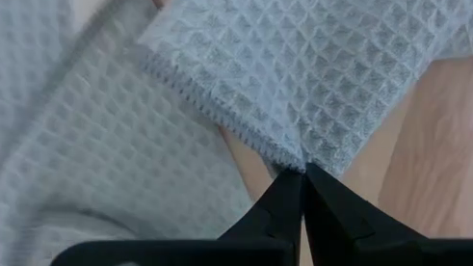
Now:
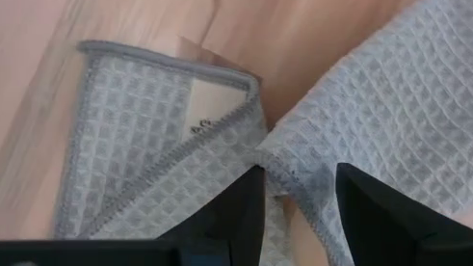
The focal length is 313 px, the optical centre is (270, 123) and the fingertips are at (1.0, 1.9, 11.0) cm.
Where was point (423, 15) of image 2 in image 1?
out of view
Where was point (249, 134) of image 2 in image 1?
[137, 24]
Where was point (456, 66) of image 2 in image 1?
out of view
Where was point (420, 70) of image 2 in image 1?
out of view
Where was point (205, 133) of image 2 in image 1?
[87, 33]
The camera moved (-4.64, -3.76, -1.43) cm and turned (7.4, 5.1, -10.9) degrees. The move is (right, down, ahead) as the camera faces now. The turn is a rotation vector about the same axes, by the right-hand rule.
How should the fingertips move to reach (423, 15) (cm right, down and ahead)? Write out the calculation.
Same point in image 1: out of view, so can't triangulate
Estimated depth: about 14.3 cm
Right of the camera = (x - centre x) * depth / focal length = (423 - 270) * 14.3 / 313 = 7.0 cm
Down from the camera = (y - centre y) * depth / focal length = (15 - 123) * 14.3 / 313 = -4.9 cm
Offset = (right, down, depth) - fingertips = (7.0, -4.9, 14.3) - (1.0, 1.9, 11.0) = (6.0, -6.8, 3.3) cm
Between the fingers? no
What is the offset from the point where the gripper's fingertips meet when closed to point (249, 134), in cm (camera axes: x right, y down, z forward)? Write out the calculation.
Same point in image 1: (137, 24)
Lens distortion: small
Corrected for the turn = (137, 24) rotated by (-7.4, -5.1, 10.9) degrees = (126, 38)
Shift in x = 126 - 249 = -123 px
Pixels from centre = 126 - 270 = -144 px
Depth = (focal length * move right - pixels from centre * move ahead) / shift = (313 * (-4.64) - (-144) * (-1.43)) / (-123) = (-1452.32 - 205.92) / (-123) = -1658.24 / (-123) = 13.5 cm
Right of the camera = (x - centre x) * depth / focal length = (249 - 270) * 13.5 / 313 = -0.9 cm
Down from the camera = (y - centre y) * depth / focal length = (134 - 123) * 13.5 / 313 = 0.5 cm
Offset = (right, down, depth) - fingertips = (-0.9, 0.5, 13.5) - (1.0, 1.9, 11.0) = (-1.9, -1.4, 2.5) cm
Between the fingers? no
